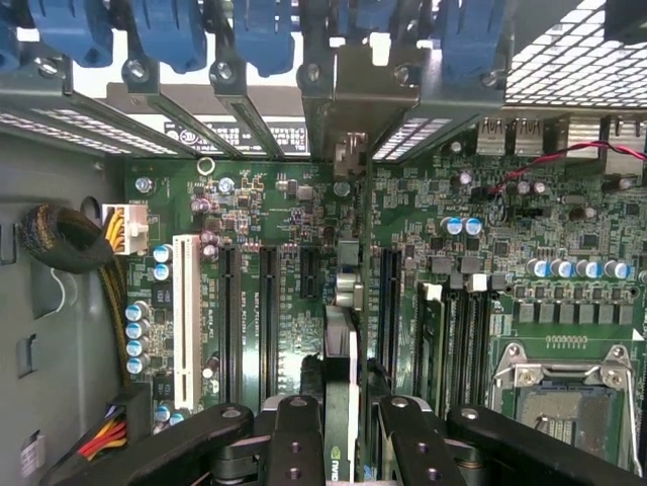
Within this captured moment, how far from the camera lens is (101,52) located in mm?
84

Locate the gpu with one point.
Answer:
(342, 349)

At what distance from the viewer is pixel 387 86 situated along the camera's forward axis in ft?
0.306

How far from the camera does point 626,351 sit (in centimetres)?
20.8

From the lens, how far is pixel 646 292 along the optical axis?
0.677 feet

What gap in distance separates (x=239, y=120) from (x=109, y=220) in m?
0.093

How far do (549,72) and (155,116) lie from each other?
0.125 m

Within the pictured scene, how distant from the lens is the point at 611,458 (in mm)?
212

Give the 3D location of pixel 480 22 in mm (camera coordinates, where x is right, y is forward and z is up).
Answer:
(31, 77, 44)

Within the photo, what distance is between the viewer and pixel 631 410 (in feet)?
0.687

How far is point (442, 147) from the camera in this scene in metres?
0.197

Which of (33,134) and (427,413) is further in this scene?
(33,134)

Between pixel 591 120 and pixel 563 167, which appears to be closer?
pixel 591 120

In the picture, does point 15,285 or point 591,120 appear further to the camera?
point 591,120

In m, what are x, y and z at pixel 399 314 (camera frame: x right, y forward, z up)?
(0.039, 0.204, -0.034)

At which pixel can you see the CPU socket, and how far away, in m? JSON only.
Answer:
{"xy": [566, 400], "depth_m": 0.209}

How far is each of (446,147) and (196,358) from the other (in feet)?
0.538

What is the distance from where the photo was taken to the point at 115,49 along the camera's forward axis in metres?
0.088

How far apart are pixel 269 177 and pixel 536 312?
0.504 feet
